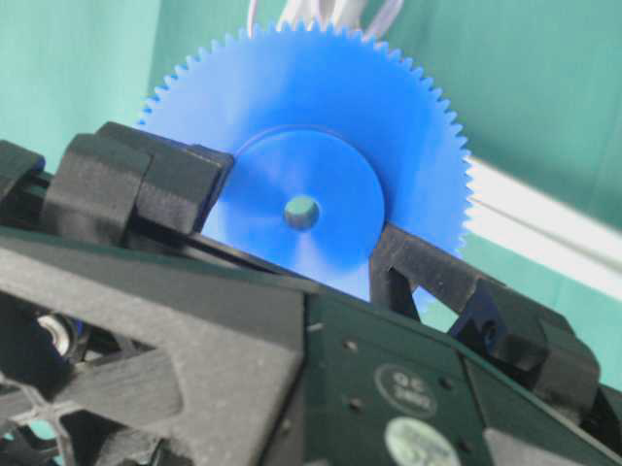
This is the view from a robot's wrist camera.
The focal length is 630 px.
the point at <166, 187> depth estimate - 4.9 inches
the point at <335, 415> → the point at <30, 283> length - 1.9 inches
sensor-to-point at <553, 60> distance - 11.9 inches
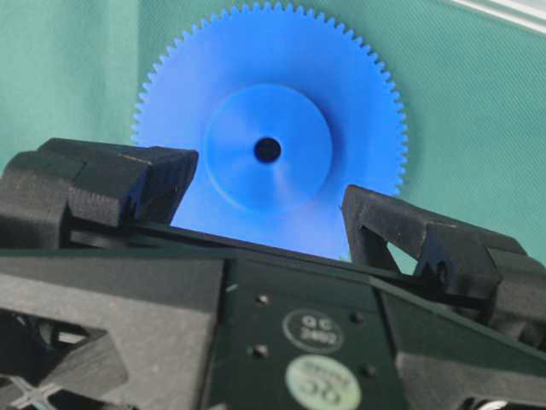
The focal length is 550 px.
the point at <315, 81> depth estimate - 8.6 inches
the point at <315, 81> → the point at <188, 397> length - 6.2 inches
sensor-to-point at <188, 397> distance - 3.5 inches
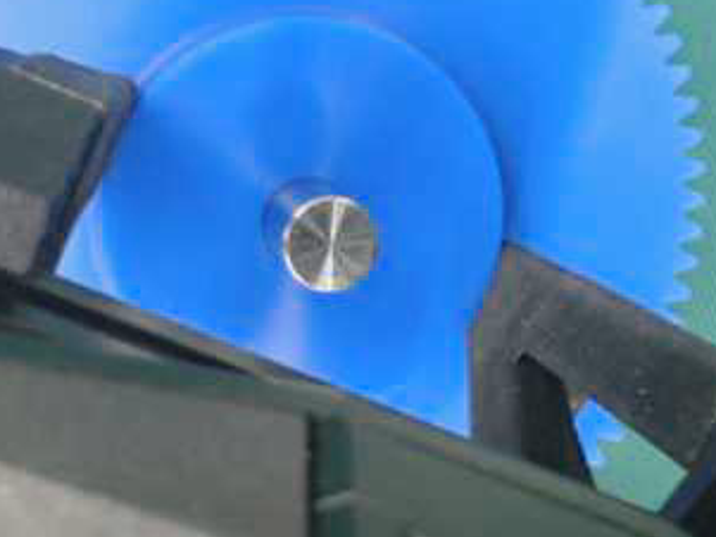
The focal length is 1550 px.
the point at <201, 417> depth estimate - 4.0 inches
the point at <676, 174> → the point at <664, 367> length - 1.1 inches
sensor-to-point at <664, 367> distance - 6.3 inches
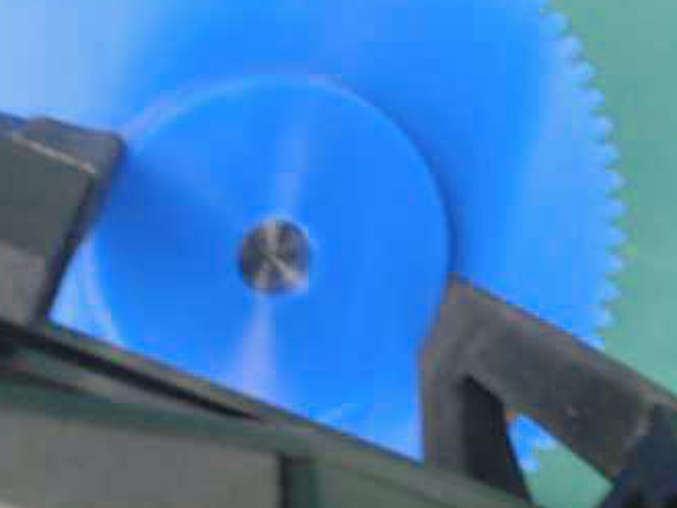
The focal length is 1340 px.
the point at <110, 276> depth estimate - 6.7 inches
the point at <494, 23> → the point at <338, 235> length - 1.3 inches
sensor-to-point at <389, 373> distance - 7.0 inches
